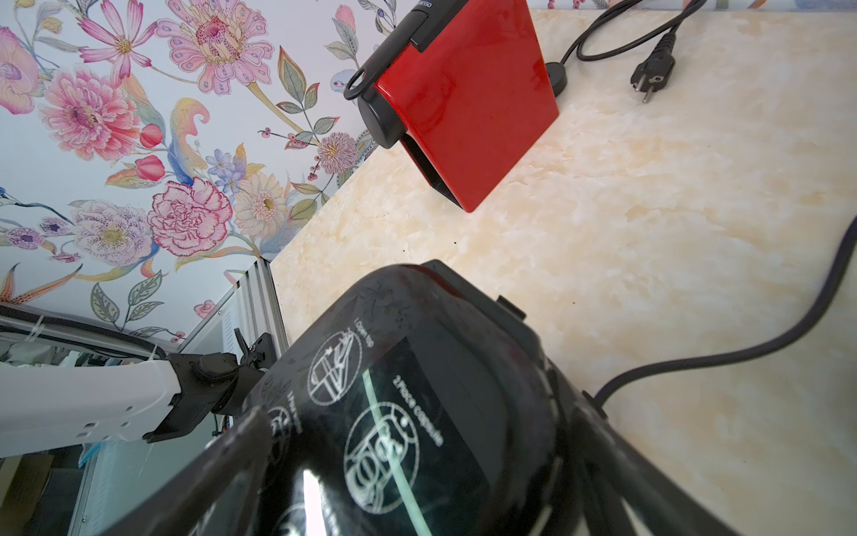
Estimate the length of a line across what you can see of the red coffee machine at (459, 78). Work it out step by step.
Real size ≈ 21.6 cm
Edge pixels: (398, 24), (532, 143)
Apparent size = sqrt((532 - 398)^2 + (143 - 24)^2) = 179 px
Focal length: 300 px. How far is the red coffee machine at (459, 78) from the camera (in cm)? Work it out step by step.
Distance from the camera = focal length * real size / apparent size = 300 * 21.6 / 179 = 36.2 cm
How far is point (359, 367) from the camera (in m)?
0.092
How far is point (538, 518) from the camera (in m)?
0.070
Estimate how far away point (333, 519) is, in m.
0.075
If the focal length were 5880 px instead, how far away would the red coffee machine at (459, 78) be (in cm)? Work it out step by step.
Distance from the camera = focal length * real size / apparent size = 5880 * 21.6 / 179 = 709.5 cm
